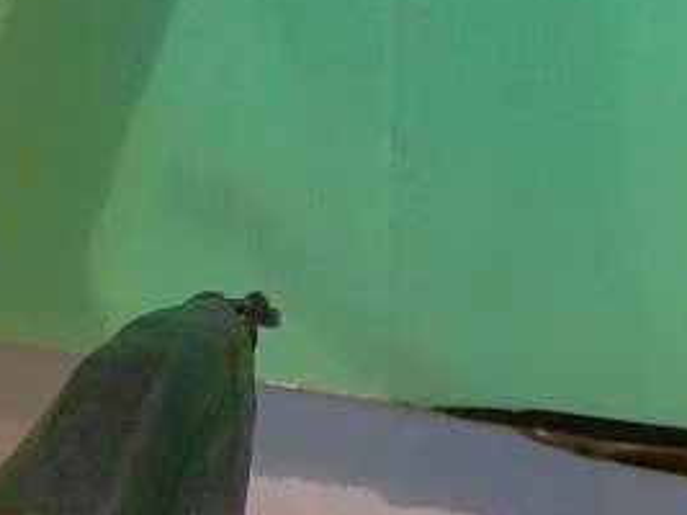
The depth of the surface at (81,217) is 29.1 centimetres.
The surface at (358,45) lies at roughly 25.2 centimetres from the camera.
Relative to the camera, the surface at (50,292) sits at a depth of 30.6 centimetres.
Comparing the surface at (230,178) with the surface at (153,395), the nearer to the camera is the surface at (153,395).
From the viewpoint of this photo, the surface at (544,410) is 28.0 centimetres away.
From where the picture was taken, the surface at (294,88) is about 26.1 centimetres away.
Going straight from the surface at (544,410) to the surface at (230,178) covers 10.4 centimetres.
